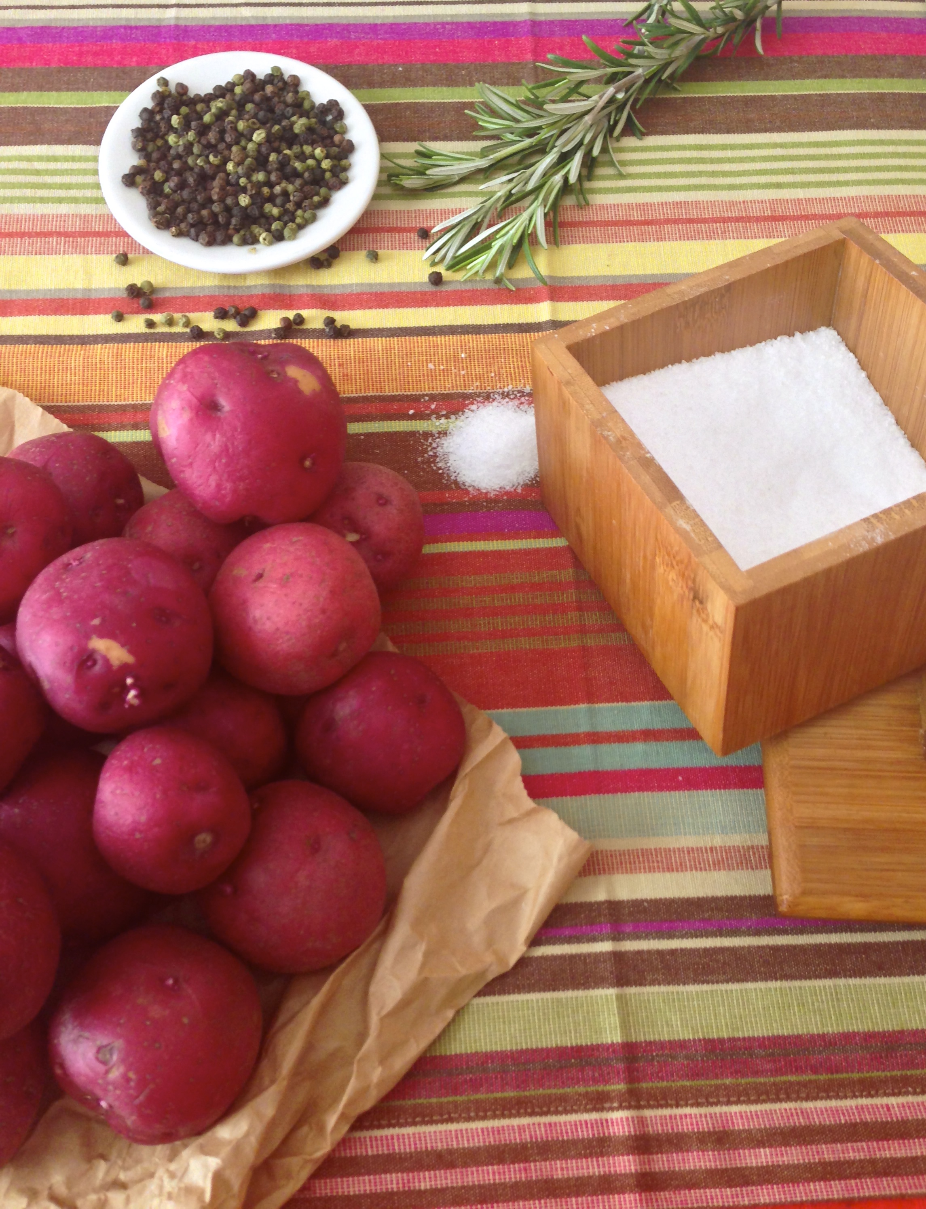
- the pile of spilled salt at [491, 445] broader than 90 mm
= no
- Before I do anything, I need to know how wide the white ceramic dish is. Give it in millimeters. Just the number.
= 102
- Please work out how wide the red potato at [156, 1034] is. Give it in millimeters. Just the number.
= 53
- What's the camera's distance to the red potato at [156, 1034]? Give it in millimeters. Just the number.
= 428
